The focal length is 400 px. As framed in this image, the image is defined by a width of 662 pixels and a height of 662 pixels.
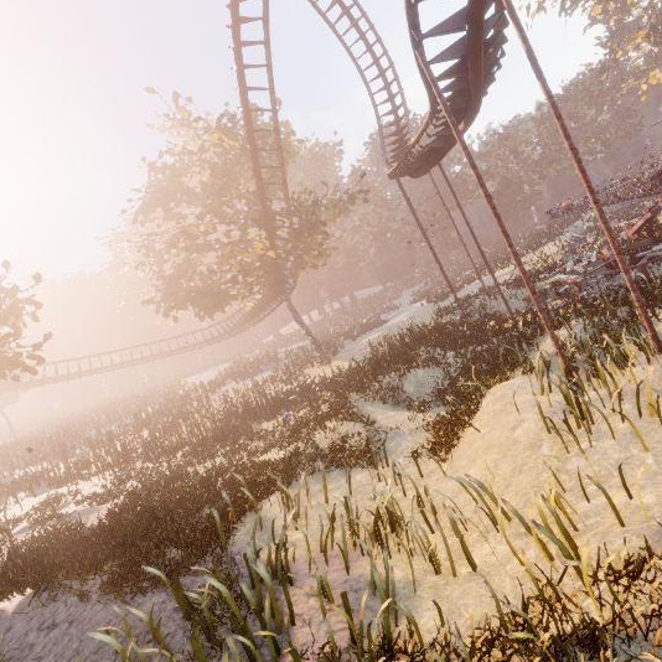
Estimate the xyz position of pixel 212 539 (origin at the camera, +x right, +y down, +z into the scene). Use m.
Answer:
(-2.68, 4.78, 9.08)

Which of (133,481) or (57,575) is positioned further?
(133,481)

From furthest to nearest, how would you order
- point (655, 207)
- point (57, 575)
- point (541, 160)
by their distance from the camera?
point (541, 160) → point (655, 207) → point (57, 575)

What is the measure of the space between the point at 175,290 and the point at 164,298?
2623 mm

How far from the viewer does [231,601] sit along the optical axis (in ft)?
19.4

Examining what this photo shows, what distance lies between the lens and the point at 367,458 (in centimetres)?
1253

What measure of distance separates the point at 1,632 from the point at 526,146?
90157 millimetres

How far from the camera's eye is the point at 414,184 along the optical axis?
7630 centimetres

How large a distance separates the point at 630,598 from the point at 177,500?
1202 cm

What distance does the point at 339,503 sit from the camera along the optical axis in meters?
10.2

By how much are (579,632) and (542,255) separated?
33.2 meters

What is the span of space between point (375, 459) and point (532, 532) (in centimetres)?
614

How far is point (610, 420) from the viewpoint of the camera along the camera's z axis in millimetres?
7484

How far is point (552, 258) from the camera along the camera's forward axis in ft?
99.5

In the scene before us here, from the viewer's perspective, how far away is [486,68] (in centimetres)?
1083

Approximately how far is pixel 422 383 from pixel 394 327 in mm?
18464

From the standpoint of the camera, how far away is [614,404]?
797cm

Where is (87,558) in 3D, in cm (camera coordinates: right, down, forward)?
(-640, 603, 1070)

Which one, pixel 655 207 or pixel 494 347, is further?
pixel 655 207

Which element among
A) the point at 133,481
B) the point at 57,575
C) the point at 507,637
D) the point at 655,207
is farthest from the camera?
the point at 655,207

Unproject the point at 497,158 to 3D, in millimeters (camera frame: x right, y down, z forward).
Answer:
(31225, -32098, 73259)

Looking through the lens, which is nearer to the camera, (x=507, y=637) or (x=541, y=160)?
(x=507, y=637)

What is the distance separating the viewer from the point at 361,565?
7273 mm
